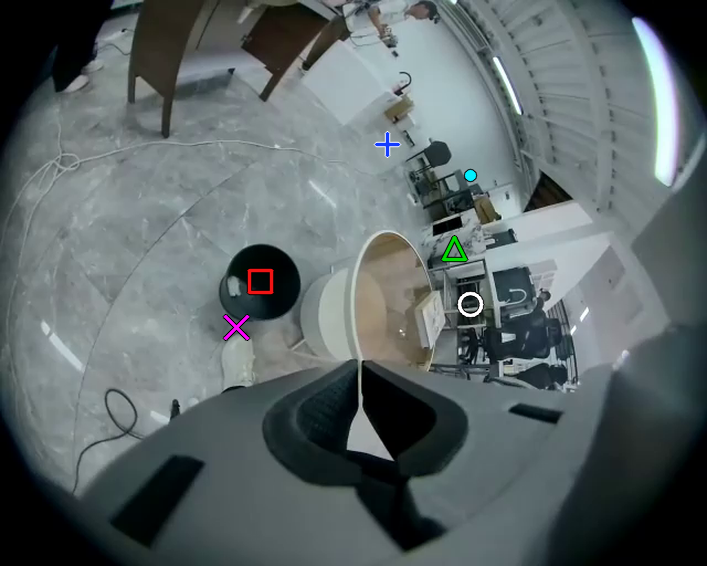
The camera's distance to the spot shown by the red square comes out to 0.6 m.
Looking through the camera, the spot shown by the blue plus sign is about 2.2 m away.
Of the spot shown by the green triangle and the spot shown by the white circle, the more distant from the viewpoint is the spot shown by the green triangle.
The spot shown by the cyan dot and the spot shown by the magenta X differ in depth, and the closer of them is the spot shown by the magenta X.
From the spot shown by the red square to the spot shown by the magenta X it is 0.2 m.
